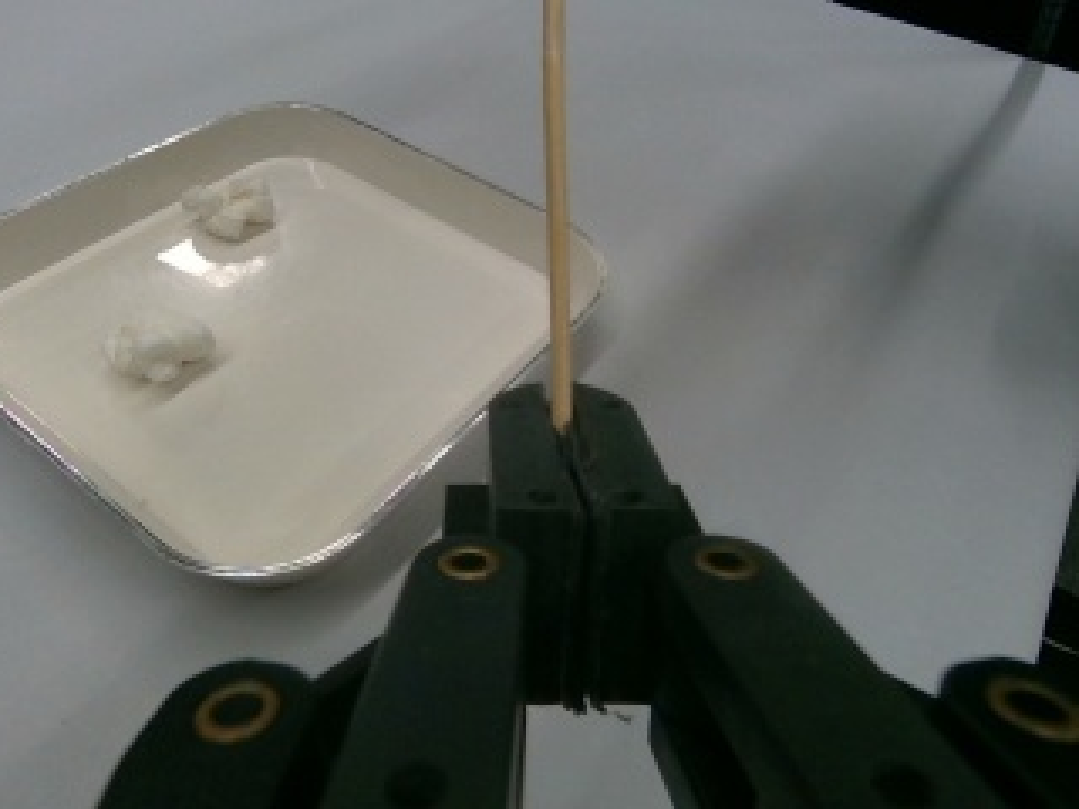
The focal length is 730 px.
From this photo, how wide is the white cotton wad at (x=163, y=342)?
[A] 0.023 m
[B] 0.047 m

[A]

